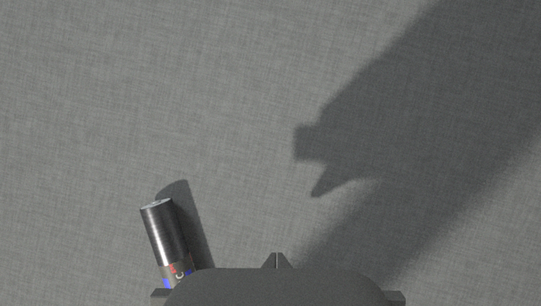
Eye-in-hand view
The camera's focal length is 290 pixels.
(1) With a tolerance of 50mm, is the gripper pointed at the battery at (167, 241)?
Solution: no
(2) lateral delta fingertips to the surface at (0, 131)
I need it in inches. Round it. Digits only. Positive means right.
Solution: -8
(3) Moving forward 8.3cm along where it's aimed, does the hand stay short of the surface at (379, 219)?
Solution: no
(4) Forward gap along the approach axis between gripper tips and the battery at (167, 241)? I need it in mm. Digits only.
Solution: 20
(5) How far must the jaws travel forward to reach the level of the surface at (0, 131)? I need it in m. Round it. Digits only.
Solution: 0.05
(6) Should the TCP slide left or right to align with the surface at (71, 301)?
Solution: left
